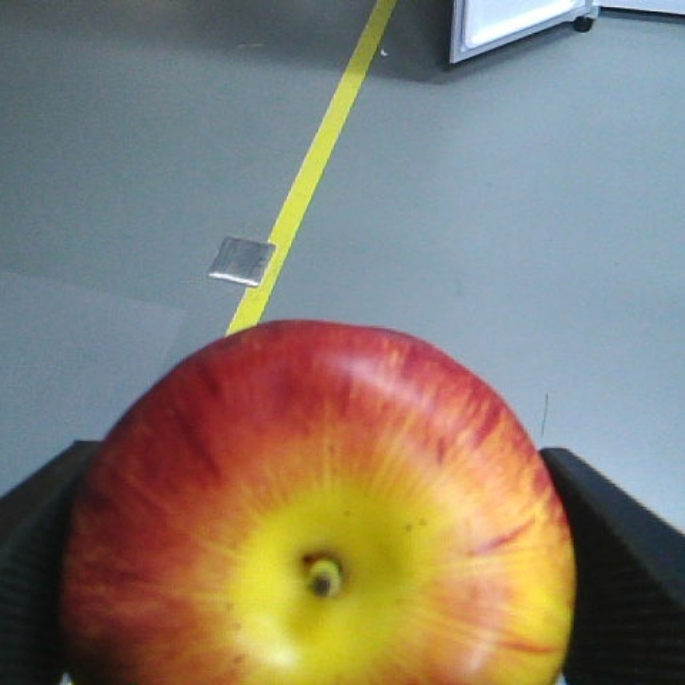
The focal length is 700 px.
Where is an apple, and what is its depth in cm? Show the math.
Position in the image: (321, 507)
Edge pixels: (74, 503), (560, 503)
Size in the image = 560 - 74 = 486 px
Actual size ≈ 7.1 cm
Distance from the camera = focal length * actual size / size in the image = 700 * 7.1 / 486 = 10.2 cm
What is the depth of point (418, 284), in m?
1.405
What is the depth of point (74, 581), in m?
0.097
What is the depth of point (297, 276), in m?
1.452
